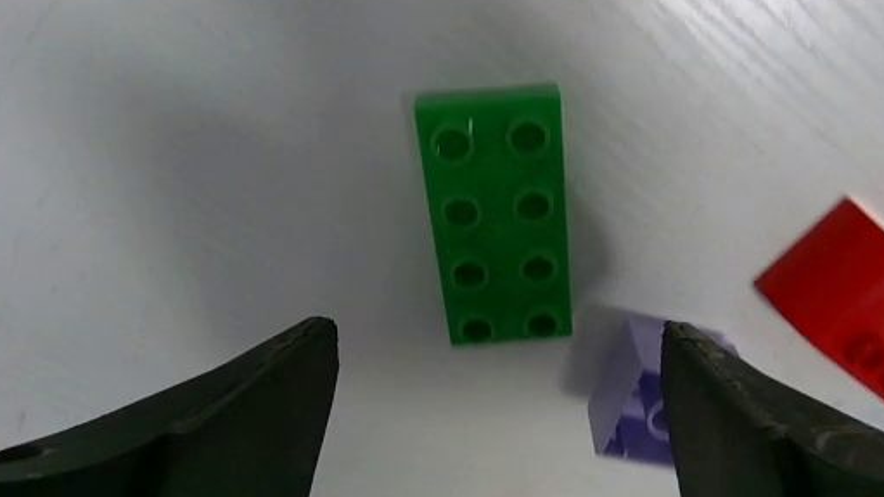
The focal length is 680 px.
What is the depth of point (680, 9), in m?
0.145
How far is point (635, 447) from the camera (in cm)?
17.6
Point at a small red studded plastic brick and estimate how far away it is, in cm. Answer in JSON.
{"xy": [853, 291], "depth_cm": 16.4}
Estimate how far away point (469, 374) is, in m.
0.192
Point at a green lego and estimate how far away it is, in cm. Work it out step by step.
Position in the image: (492, 144)
Opposite edges: (432, 220), (564, 211)
Size in pixels = sqrt((564 - 432)^2 + (220 - 211)^2) = 132 px
Physical size: about 3.0 cm
Depth = focal length * physical size / size in pixels = 680 * 3.0 / 132 = 15.5 cm
